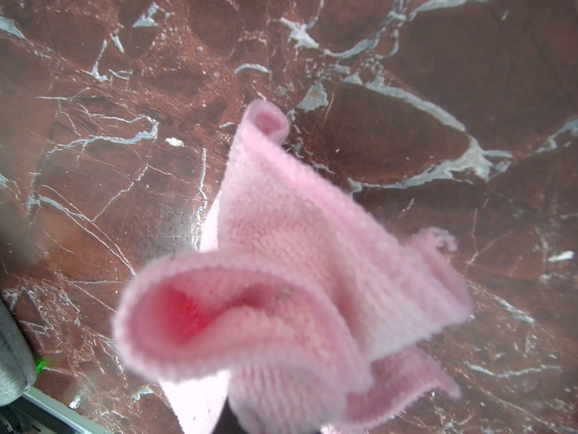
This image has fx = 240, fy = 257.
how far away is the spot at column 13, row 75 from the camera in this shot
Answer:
13.8 centimeters
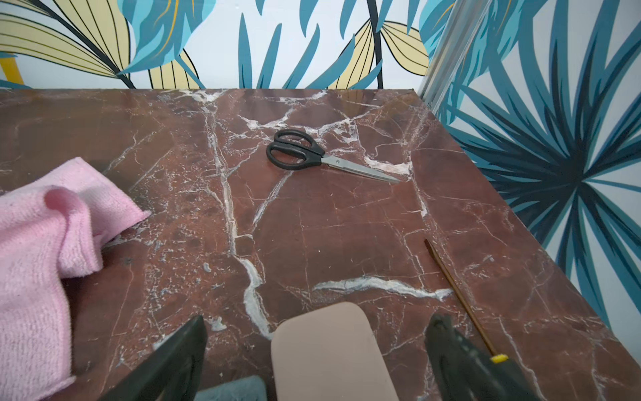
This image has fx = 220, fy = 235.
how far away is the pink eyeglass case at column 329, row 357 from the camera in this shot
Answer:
14.2 centimeters
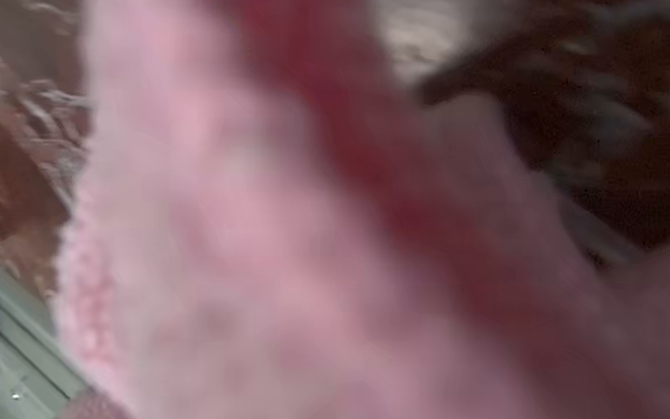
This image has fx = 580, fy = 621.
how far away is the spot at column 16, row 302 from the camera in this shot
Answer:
27.1 centimeters
